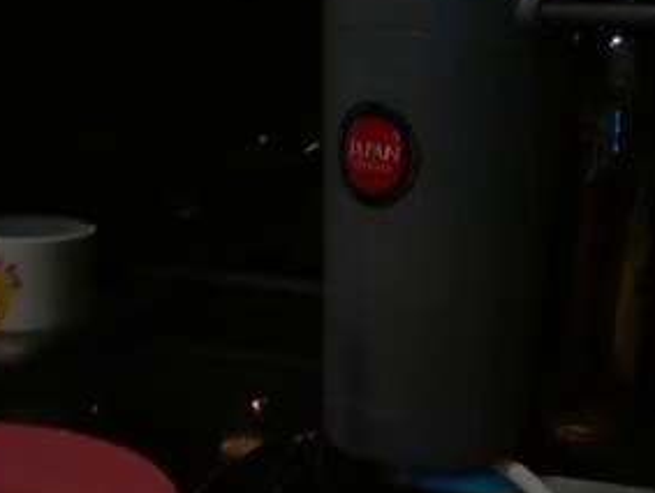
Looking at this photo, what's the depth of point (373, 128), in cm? 42.1 cm.
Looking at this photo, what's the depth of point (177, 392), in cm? 54.3 cm.
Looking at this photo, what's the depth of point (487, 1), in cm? 39.7 cm.
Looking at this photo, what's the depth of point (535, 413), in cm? 49.0 cm.
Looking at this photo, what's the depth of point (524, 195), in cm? 42.6 cm.
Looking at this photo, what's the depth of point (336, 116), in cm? 43.9 cm.
